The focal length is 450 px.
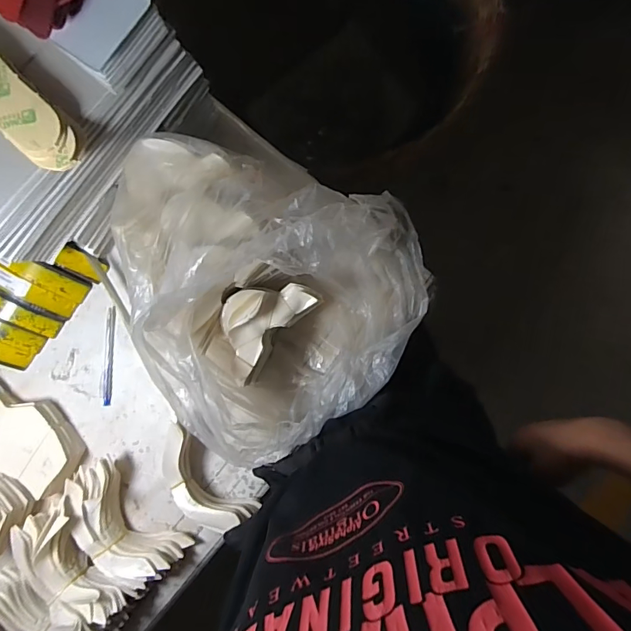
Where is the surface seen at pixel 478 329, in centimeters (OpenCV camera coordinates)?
(58.9, 5.2, 163.8)

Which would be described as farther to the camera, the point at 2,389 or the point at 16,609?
the point at 2,389

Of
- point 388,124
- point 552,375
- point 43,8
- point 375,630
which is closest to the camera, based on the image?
point 375,630

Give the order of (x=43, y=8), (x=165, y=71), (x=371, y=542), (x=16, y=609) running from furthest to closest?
(x=16, y=609)
(x=165, y=71)
(x=43, y=8)
(x=371, y=542)

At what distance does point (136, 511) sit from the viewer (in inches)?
25.87

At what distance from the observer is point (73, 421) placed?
67.0 centimetres

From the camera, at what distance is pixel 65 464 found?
2.065 feet

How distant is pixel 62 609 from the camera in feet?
1.929

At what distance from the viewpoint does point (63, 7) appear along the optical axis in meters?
0.444

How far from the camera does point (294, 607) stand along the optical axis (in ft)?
0.925

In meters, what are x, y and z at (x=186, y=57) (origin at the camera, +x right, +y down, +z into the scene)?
(-0.159, -0.318, 0.557)

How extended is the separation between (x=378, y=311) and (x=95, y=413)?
448 mm

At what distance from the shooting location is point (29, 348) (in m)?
0.672

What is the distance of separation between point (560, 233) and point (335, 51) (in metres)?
0.968

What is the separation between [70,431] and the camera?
2.162 feet

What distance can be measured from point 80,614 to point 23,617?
88mm

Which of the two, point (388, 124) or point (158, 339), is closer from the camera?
point (158, 339)

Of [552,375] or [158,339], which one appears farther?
[552,375]

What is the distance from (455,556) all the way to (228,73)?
4.621ft

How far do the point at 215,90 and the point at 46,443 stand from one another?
1.088 metres

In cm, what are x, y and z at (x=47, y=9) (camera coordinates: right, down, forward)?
(-25.7, -29.5, 43.5)

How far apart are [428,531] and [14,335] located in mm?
639

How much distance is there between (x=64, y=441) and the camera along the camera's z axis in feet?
2.093
